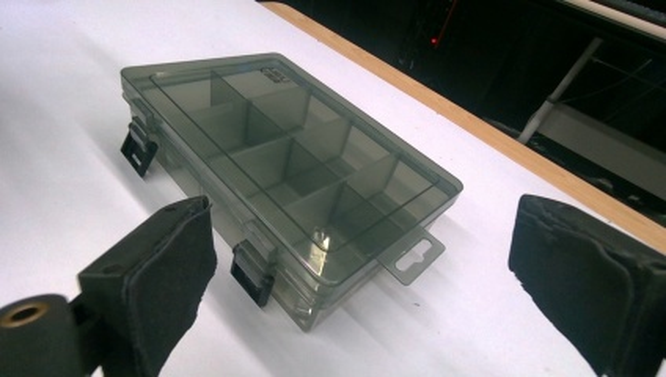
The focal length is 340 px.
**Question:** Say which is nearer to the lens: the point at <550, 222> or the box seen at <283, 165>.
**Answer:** point at <550, 222>

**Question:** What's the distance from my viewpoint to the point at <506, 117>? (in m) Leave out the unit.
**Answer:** 1.864

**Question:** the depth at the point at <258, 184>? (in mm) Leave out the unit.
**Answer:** 175

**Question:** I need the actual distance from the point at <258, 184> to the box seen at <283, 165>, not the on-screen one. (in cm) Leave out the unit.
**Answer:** 6.5

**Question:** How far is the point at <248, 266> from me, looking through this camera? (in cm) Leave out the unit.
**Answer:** 16.5

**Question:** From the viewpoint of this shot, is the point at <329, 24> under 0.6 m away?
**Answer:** no

